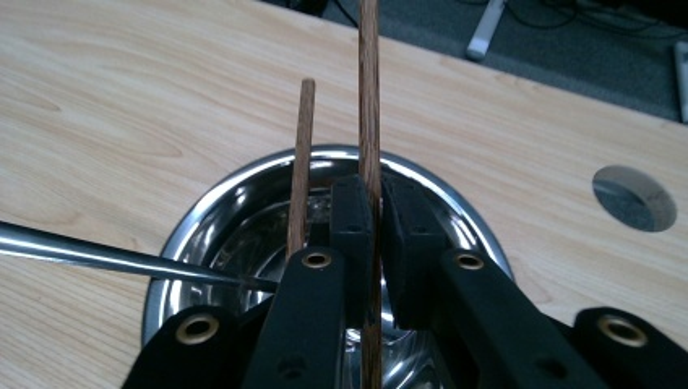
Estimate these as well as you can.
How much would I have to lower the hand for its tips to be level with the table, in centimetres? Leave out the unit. 8.3
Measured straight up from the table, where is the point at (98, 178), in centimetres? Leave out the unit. 0.0
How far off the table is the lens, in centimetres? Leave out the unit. 18.1
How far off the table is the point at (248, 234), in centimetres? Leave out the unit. 3.3
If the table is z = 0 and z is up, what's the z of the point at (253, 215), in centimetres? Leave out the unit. 3.6
